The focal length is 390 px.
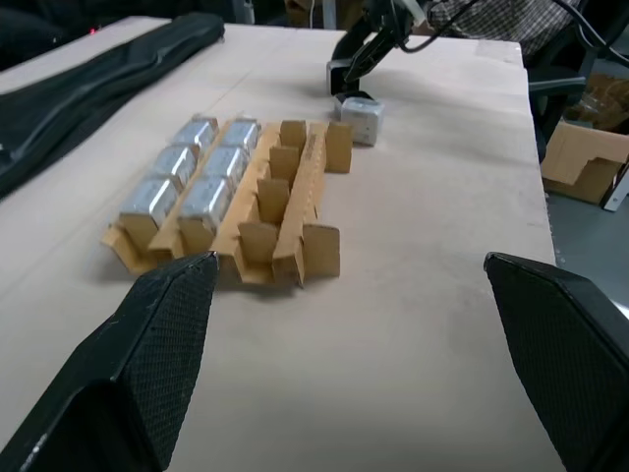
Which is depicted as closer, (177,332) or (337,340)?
(177,332)

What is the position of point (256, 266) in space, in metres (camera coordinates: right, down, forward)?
(-0.041, 0.019, 0.273)

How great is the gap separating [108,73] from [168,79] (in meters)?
0.091

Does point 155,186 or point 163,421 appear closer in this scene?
point 163,421

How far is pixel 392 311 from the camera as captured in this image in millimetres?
249

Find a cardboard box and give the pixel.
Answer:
(590, 163)

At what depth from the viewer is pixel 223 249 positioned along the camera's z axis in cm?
25.4

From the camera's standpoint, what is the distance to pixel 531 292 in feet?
0.262

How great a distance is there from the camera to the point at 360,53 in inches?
16.77

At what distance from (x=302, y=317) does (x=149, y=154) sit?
0.265 m

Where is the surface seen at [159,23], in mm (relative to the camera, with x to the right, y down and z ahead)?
(-299, -422, 730)

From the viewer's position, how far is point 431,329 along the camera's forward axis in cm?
23.9

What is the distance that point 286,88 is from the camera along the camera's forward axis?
514 mm

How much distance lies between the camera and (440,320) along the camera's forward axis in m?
0.244

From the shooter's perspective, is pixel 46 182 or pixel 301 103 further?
pixel 301 103

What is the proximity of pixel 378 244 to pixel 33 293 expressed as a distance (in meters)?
0.249

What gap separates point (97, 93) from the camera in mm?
462

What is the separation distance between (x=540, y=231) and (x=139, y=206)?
30.9 cm
